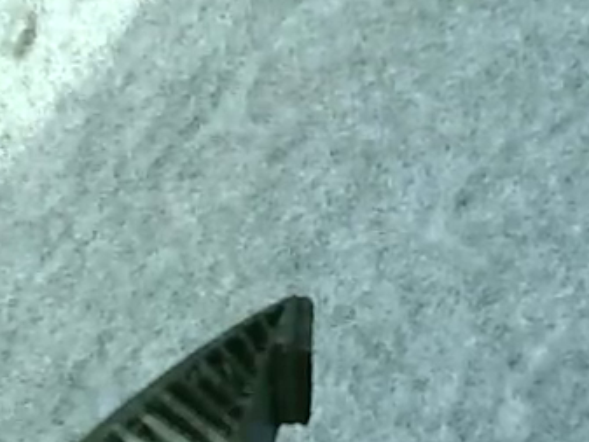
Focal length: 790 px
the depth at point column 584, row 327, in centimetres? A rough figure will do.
17cm.
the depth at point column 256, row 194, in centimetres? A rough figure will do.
19cm.
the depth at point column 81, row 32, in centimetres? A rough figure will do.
21cm.
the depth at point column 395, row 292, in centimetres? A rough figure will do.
18cm.
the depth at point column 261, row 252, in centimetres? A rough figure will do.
19cm.
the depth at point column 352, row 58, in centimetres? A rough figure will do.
18cm.
